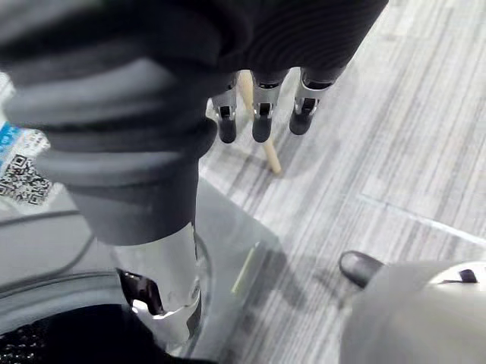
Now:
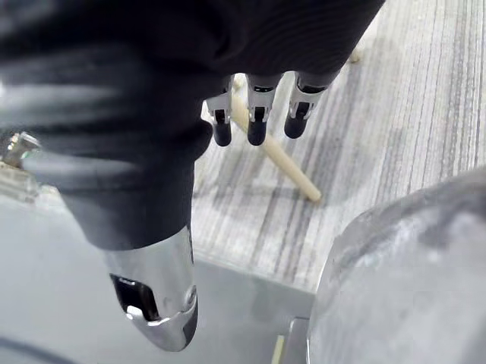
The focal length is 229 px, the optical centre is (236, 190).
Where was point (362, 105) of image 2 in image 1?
[323, 112]
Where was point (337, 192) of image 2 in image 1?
[291, 170]
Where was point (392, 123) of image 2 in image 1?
[336, 134]
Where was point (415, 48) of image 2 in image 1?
[368, 83]
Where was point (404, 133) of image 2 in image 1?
[341, 143]
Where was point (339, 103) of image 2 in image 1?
hidden
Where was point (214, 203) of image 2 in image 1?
hidden
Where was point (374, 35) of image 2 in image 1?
hidden
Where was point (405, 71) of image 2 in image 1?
[356, 99]
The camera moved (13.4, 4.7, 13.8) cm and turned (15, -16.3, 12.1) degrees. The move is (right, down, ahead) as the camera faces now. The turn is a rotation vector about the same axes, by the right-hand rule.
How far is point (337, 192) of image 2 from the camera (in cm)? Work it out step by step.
In image 1: (291, 170)
Lens distortion: small
Without the rotation = (291, 170) rotated by (-15, 16.3, -12.1) degrees = (368, 211)
Parallax in x = 368 − 337 = 31 px
Pixels from centre = 368 − 236 = 132 px
Depth = (focal length × move right − pixels from centre × move ahead) ÷ parallax = (229 × 13.4 − 132 × 13.8) ÷ 31 = (3068.6 − 1821.6) ÷ 31 = 1247 ÷ 31 = 40.2 cm
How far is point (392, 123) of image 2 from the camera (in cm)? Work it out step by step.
In image 1: (336, 134)
Lens distortion: small
Without the rotation = (336, 134) rotated by (-15, 16.3, -12.1) degrees = (409, 161)
Parallax in y = 161 − 123 = 38 px
Pixels from centre = 161 − 190 = -29 px
Depth = (focal length × move down − pixels from centre × move ahead) ÷ parallax = (229 × 4.7 − (-29) × 13.8) ÷ 38 = (1076.3 − (-400.2)) ÷ 38 = 1476.5 ÷ 38 = 38.9 cm
